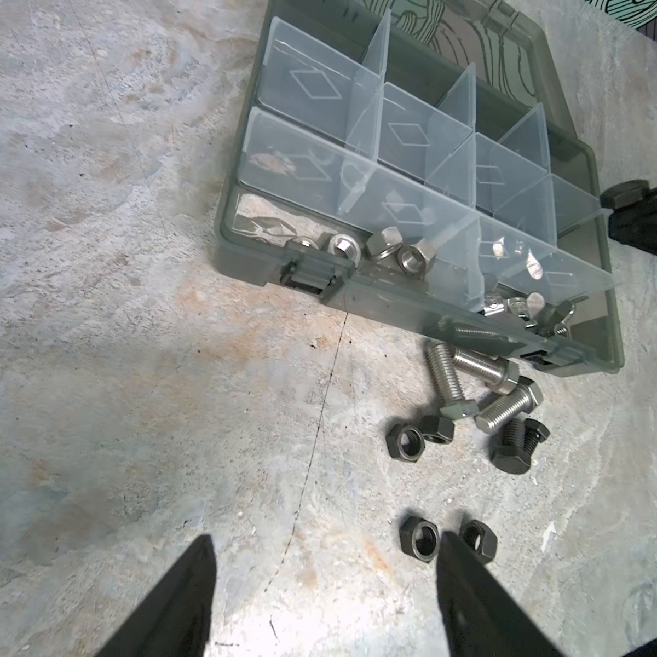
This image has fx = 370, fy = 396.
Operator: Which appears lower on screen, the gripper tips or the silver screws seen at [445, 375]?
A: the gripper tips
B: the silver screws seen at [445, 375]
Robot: A
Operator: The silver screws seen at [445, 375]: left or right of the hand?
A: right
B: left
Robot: A
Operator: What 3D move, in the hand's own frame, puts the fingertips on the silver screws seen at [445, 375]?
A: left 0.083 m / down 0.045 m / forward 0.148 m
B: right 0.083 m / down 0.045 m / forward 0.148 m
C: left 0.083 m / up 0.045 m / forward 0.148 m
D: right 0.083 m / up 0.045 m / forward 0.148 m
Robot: B
